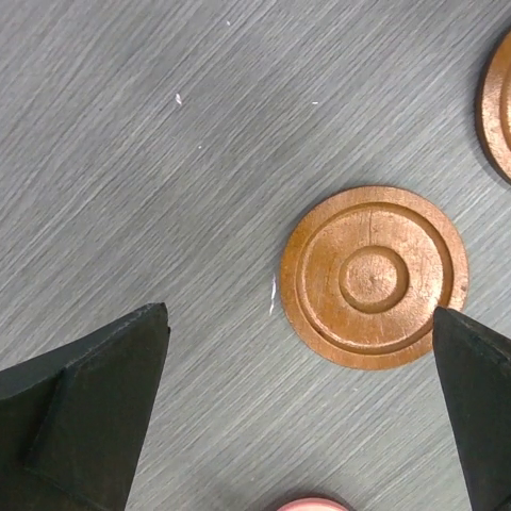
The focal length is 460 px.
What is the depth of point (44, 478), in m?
0.08
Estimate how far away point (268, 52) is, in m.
0.25
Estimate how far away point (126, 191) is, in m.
0.27
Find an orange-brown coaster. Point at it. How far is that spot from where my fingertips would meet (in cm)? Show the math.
Where the fingertips would meet: pixel (298, 313), depth ≈ 14.9 cm
Orange-brown coaster: pixel (374, 258), depth ≈ 26.7 cm
Ahead = object depth − fingertip depth = 26.7 − 14.9 = 11.8 cm
Right of the fingertips ≈ 4.2 cm
Down from the fingertips ≈ -1.8 cm
Distance = √(ahead² + right² + down²) = √(11.8² + 4.2² + (-1.8)²) = 12.7 cm
